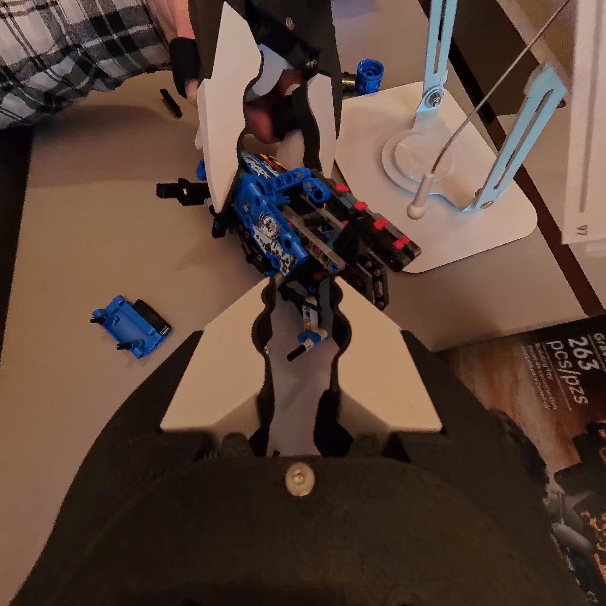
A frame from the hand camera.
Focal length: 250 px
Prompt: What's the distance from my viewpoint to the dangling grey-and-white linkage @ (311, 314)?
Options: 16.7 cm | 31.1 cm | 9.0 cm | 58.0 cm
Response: 16.7 cm

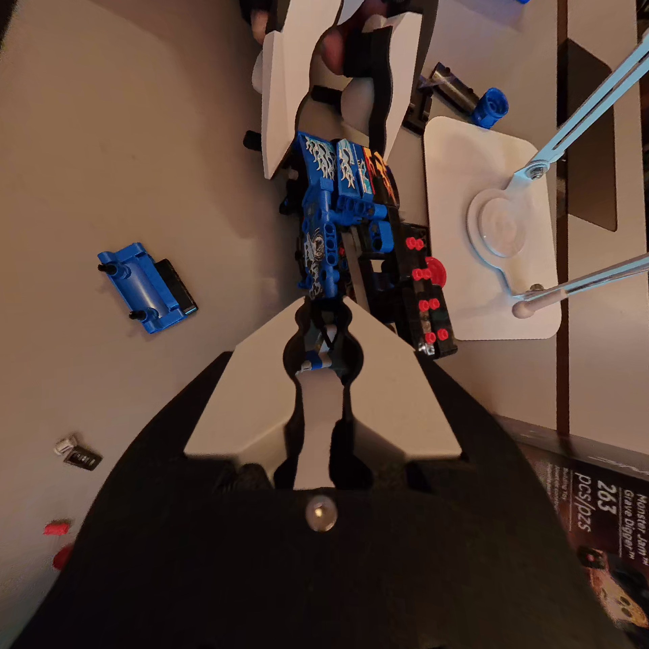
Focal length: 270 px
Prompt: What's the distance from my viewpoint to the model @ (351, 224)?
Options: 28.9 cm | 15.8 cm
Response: 15.8 cm

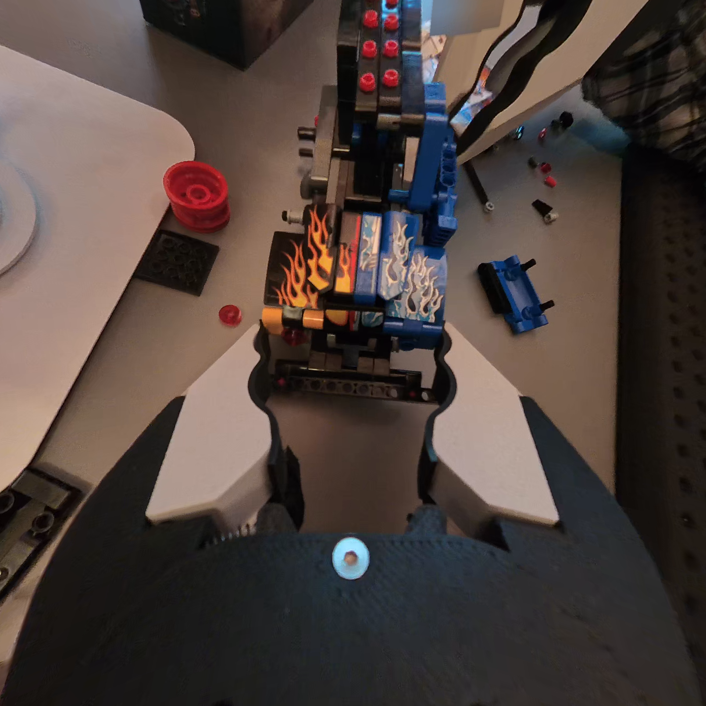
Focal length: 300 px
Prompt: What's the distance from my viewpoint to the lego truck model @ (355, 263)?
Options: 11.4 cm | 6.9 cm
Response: 11.4 cm

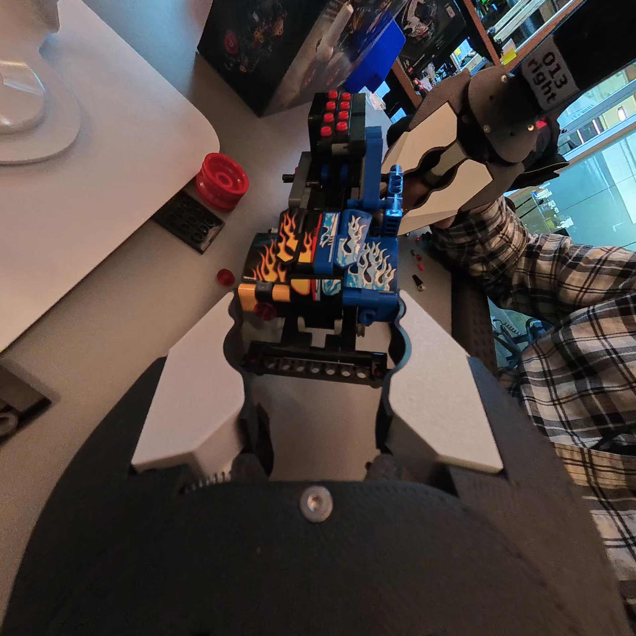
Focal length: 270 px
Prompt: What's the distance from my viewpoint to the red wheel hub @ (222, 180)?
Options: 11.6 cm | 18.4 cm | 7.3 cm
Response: 18.4 cm

